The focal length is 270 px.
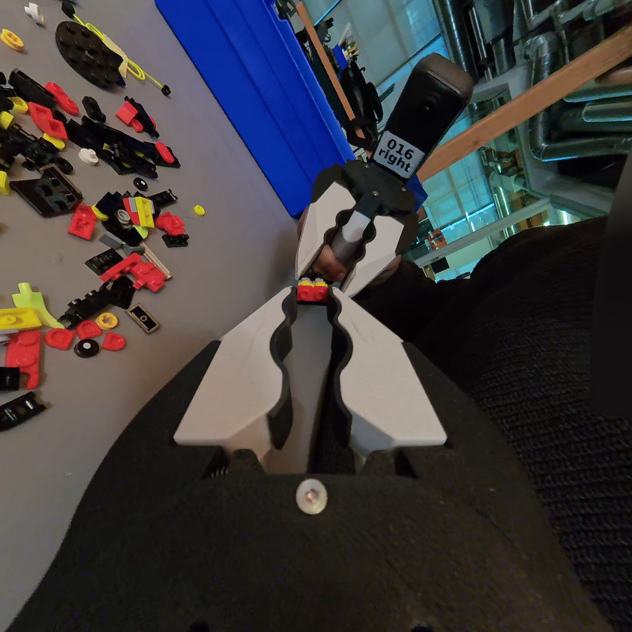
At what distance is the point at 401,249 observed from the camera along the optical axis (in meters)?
0.200

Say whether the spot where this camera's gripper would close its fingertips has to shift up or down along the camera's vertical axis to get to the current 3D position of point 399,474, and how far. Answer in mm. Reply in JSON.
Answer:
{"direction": "down", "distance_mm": 52}

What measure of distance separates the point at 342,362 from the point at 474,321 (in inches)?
8.54

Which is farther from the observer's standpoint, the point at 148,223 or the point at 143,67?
the point at 143,67

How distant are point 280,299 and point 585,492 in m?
0.184

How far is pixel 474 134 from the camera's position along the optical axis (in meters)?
2.308

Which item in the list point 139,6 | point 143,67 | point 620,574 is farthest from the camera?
point 139,6

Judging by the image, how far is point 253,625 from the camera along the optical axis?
0.037 m

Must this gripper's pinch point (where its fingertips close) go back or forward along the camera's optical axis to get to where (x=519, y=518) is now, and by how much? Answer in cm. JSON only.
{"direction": "back", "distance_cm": 10.2}

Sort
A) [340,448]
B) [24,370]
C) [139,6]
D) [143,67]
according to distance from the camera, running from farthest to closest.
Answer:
[139,6], [143,67], [340,448], [24,370]

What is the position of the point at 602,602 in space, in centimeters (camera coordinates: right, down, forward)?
(12.7, 12.7, 11.8)

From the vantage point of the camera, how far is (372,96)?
141.7 cm

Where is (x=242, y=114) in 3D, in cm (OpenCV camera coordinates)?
(-9.1, -25.0, 32.8)

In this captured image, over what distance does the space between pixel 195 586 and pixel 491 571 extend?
4.6 cm

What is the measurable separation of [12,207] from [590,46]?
14.558ft

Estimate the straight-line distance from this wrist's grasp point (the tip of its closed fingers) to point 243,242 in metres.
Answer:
0.134

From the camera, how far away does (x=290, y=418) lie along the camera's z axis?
0.088 meters

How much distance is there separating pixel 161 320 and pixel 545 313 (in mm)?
274

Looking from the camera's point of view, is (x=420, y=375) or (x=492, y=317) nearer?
(x=420, y=375)

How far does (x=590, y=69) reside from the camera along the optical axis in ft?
6.511

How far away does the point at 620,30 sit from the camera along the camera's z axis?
1901mm

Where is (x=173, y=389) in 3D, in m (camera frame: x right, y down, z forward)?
(-0.041, 0.021, 0.077)

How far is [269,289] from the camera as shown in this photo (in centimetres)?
26.0

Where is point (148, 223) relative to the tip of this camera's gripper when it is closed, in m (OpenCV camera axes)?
(-0.099, -0.041, 0.005)

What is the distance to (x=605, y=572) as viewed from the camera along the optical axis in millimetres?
121
